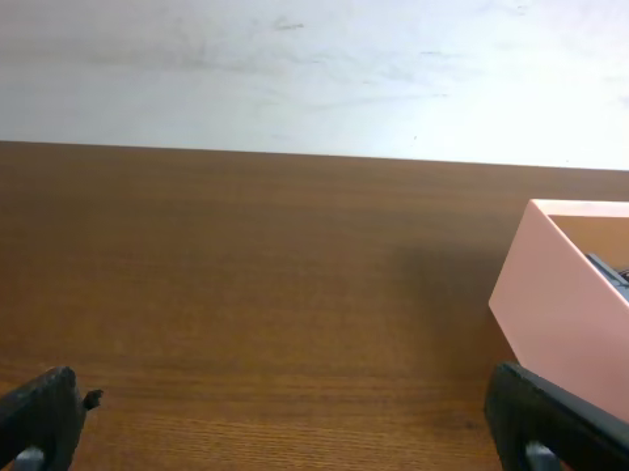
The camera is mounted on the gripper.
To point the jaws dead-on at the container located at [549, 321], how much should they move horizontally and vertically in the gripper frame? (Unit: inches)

Right by 6.6 in, down by 3.9 in

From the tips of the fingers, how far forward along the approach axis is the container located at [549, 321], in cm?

Approx. 15.2 cm

